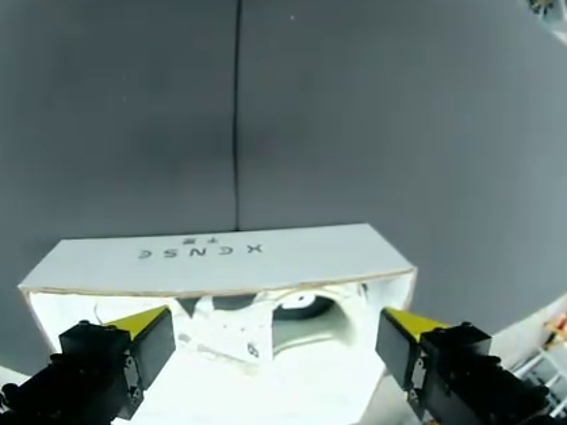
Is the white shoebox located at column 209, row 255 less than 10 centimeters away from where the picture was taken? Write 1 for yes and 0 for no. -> 0
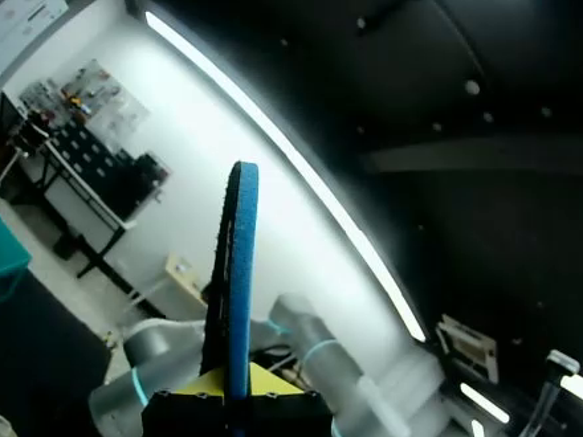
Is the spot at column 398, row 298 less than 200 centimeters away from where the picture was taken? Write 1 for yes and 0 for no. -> 0
